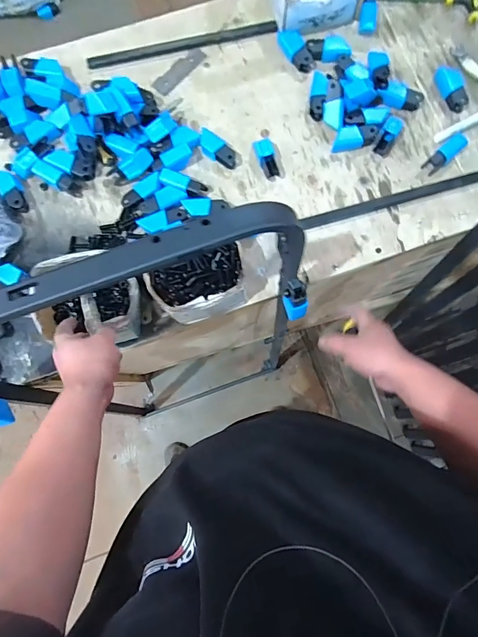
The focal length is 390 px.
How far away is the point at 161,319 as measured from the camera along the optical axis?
692mm

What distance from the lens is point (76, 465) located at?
409 millimetres

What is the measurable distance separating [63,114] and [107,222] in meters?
0.216

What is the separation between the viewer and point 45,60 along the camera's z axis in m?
0.770

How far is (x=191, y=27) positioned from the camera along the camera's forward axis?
81.6 cm

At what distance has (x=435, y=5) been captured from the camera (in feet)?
2.765

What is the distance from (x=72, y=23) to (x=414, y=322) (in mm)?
1976

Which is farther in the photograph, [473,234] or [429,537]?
[473,234]

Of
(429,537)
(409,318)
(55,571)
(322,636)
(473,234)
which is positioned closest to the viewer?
(322,636)

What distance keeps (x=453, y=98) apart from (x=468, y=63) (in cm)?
10.1

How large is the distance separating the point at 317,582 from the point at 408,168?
746 millimetres

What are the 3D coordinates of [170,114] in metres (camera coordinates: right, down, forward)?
(-0.130, -0.387, 0.763)

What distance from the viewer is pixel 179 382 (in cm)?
140.1

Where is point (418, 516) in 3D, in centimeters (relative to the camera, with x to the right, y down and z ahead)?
(12.4, 13.7, 26.7)

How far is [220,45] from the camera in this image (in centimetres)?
81.3

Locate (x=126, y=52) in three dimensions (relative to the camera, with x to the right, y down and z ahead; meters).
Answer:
(-0.228, -0.538, 0.815)

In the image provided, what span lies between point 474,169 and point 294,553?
2.548 feet

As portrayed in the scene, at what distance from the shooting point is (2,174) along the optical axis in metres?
0.719

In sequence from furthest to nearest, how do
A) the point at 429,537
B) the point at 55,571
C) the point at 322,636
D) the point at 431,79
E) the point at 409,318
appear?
the point at 409,318, the point at 431,79, the point at 55,571, the point at 429,537, the point at 322,636

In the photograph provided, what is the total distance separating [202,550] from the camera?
24.4cm

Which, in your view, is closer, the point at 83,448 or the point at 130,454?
the point at 83,448

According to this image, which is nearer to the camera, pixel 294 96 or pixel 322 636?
pixel 322 636
